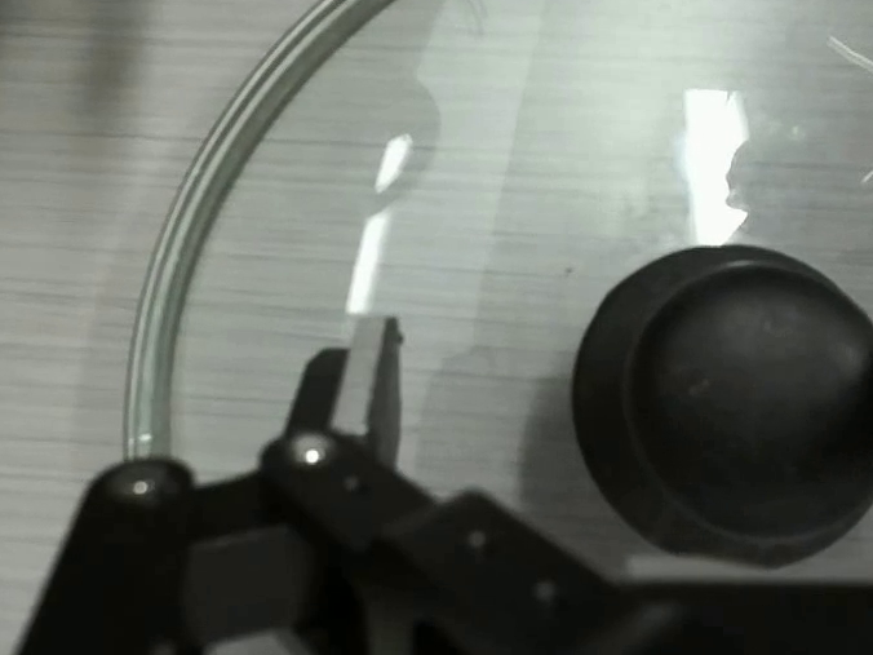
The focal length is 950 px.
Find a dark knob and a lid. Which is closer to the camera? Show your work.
Dark knob: at (736, 377), depth ≈ 16.9 cm
Lid: at (685, 58), depth ≈ 23.2 cm
Comparison: 16.9 < 23.2
Closer to the camera: dark knob
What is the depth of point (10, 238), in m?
0.234
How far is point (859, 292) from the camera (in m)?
0.222
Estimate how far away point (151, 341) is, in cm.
22.1
